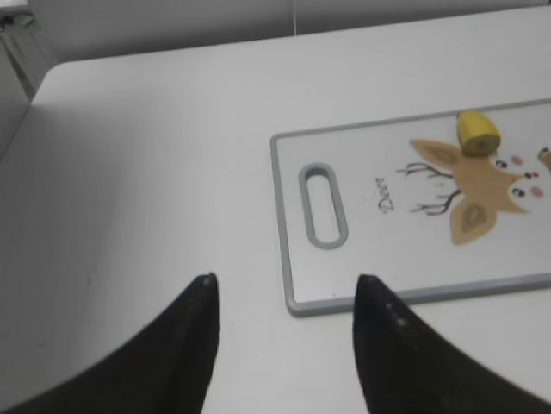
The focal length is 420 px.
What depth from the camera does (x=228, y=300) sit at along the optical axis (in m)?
0.373

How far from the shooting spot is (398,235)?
399 mm

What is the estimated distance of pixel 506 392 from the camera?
2.64 inches

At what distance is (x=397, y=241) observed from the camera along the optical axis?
39.5cm

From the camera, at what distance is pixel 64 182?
19.21 inches

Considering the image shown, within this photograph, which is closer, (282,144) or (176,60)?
(282,144)

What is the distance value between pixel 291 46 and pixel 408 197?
1.076ft

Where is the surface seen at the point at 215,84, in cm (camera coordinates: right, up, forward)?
(-8.4, 15.1, 59.3)

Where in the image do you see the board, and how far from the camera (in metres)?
[380,250], 0.390 metres

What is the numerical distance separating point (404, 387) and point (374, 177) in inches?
14.58

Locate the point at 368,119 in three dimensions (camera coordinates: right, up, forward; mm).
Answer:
(113, 89, 516)

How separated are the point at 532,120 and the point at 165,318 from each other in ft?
1.704

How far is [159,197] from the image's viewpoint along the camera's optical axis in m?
0.460

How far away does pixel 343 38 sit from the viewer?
0.642m

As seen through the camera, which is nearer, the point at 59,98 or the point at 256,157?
the point at 256,157

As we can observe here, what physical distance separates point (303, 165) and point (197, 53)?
0.297 meters

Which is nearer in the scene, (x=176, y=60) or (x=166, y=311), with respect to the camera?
(x=166, y=311)

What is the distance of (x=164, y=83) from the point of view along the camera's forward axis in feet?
1.978
